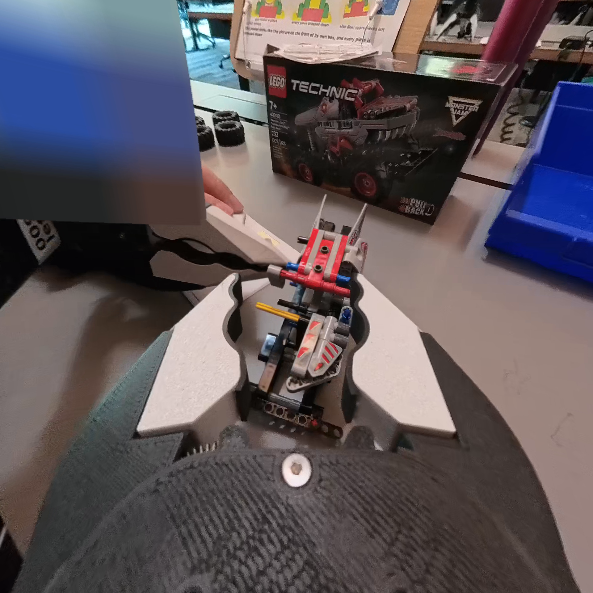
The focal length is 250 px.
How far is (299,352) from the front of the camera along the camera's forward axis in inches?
5.42

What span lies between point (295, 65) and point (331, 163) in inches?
4.43

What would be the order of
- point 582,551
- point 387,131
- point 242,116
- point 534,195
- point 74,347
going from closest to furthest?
point 582,551, point 74,347, point 387,131, point 534,195, point 242,116

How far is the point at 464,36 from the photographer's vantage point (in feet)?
3.834

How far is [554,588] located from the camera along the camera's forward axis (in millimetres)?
40

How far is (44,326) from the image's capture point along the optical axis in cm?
23.3

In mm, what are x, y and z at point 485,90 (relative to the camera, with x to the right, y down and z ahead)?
(164, -179, 217)

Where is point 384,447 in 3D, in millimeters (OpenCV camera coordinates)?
(24, 41, 68)

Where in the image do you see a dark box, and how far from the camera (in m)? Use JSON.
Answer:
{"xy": [378, 134], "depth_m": 0.286}

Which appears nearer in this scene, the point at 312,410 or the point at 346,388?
the point at 346,388

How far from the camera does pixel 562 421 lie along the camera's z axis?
0.180 m

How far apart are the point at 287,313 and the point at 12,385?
0.233m

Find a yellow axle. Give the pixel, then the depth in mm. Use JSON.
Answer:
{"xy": [277, 312], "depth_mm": 161}

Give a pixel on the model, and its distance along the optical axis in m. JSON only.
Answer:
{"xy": [316, 308], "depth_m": 0.158}

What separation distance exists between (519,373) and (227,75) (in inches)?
173.89

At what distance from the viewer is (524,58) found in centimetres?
34.5

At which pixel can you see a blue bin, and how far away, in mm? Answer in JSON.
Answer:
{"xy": [552, 199], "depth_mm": 351}

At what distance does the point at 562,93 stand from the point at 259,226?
0.471 m

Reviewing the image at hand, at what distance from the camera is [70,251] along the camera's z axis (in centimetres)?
24.6

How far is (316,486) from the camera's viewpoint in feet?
0.156

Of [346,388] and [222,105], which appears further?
[222,105]
